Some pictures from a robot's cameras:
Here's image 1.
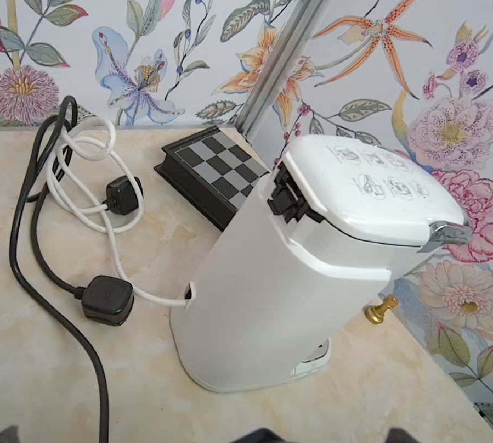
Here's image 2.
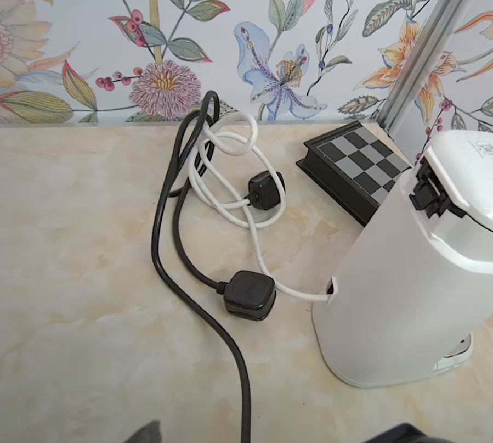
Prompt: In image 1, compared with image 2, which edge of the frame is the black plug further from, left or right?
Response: Right.

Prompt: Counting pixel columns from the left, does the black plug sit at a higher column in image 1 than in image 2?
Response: No.

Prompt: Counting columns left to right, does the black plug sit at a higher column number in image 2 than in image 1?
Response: Yes.

